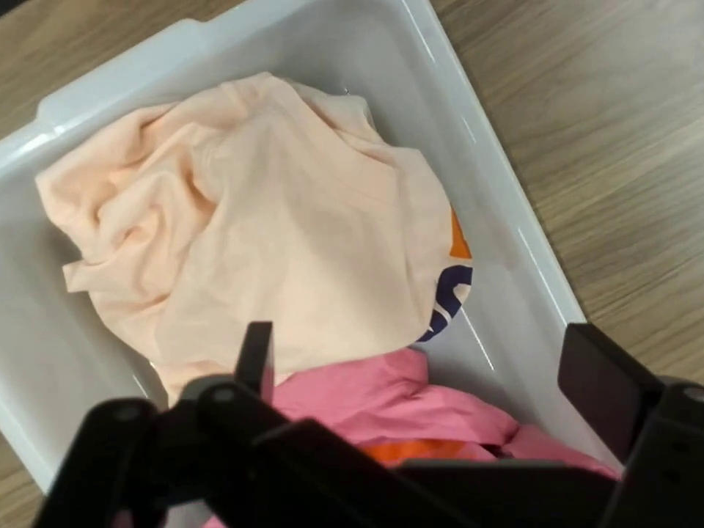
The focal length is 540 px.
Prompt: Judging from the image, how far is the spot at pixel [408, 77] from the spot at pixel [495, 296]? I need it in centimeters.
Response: 13.0

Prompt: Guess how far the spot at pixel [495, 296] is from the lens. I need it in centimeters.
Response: 30.8

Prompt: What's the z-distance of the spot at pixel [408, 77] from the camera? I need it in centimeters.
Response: 26.0

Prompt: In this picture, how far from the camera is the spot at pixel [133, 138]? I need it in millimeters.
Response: 231

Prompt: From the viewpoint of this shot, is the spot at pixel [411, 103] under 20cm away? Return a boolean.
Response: False

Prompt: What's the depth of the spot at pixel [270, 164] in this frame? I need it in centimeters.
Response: 22.0

